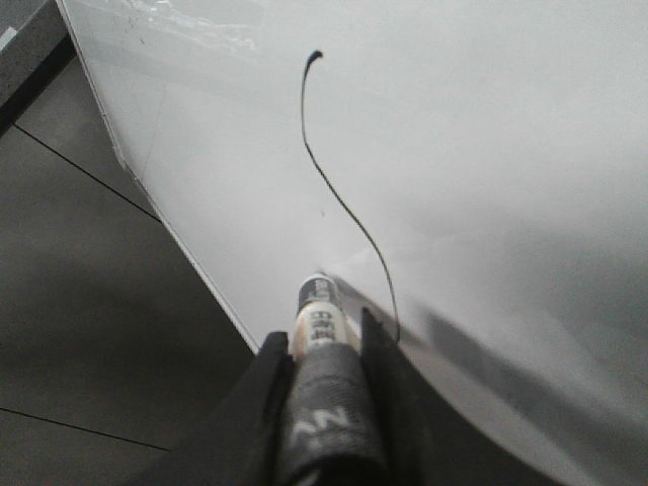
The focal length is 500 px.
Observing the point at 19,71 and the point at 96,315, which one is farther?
the point at 96,315

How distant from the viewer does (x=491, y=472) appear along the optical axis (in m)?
0.06

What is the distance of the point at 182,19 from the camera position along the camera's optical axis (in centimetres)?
22.8

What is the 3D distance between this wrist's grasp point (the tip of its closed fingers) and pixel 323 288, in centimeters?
5.4

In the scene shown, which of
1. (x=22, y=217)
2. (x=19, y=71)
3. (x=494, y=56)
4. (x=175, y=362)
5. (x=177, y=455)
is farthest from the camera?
(x=175, y=362)

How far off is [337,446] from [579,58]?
0.07 meters

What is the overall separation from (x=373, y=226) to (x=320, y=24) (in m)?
0.06

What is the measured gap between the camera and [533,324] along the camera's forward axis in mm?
114

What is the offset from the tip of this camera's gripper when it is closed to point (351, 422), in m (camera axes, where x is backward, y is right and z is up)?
(0.041, 0.002, 0.003)

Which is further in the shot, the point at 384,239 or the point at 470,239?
the point at 384,239

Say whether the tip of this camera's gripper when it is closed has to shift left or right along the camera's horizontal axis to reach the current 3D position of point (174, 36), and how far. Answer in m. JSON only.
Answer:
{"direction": "left", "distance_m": 0.075}

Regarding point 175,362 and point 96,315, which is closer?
point 96,315

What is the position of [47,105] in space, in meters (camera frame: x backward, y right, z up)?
(-0.683, -0.372, 0.170)

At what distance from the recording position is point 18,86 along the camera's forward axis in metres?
0.65

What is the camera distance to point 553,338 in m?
0.11

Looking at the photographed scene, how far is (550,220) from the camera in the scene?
0.10m

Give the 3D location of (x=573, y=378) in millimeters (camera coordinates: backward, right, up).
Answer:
(-112, 56, -33)

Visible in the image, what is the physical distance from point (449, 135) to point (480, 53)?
21 mm

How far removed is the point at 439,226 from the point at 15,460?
1.02 meters

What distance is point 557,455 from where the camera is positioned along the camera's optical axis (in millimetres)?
129

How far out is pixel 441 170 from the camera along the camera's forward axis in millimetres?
118

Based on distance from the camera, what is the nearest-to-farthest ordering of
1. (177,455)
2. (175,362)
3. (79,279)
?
(177,455) < (79,279) < (175,362)

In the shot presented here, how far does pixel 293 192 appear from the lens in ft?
0.68

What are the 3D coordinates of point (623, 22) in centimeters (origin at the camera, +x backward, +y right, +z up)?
(-7.1, 4.2, 2.9)

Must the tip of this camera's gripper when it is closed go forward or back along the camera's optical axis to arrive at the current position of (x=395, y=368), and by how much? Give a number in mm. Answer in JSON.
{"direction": "back", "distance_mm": 26}

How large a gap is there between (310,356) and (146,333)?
0.90 m

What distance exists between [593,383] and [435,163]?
0.06 m
